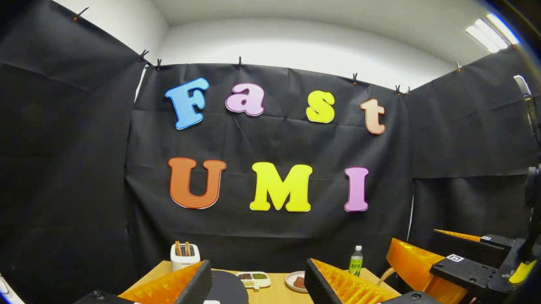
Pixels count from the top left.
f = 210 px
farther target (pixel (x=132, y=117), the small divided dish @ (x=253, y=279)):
Pixel (x=132, y=117)
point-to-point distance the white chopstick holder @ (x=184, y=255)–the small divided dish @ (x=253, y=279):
32.0 centimeters
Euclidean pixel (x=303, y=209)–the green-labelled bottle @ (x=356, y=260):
43.3 centimeters
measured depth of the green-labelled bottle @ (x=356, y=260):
70.0 centimeters
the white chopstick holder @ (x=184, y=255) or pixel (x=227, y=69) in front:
The white chopstick holder @ (x=184, y=255)
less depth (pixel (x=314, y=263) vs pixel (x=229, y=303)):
Pixel (x=314, y=263)
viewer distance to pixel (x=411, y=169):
106.8 centimeters
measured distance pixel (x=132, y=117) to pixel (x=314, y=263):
122.9 centimeters
